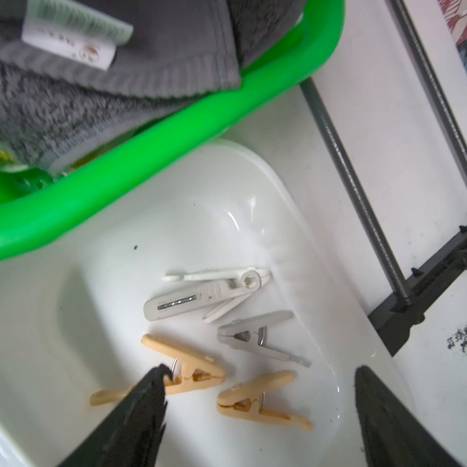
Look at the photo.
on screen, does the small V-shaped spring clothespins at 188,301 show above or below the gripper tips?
above
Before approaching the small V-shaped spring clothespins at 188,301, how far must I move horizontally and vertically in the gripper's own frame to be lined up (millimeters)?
left 51 millimeters, down 33 millimeters
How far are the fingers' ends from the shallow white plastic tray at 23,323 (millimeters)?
128 millimeters
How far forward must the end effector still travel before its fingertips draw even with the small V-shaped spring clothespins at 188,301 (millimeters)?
79 millimeters
